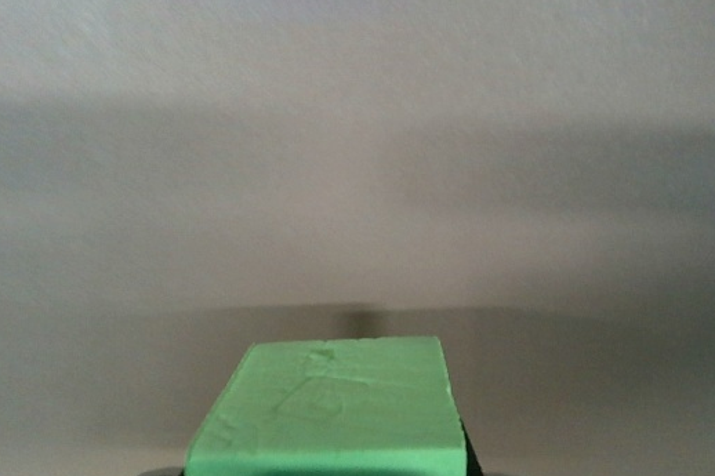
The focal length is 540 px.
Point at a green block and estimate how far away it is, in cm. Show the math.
Position in the image: (326, 465)
Edges: (187, 460), (465, 460)
Apparent size = 465 - 187 = 278 px
True size ≈ 5.7 cm
Depth = focal length × true size / apparent size = 540 × 5.7 / 278 = 11.1 cm
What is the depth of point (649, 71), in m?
0.181
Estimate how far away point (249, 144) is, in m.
0.189
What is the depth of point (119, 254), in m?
0.202
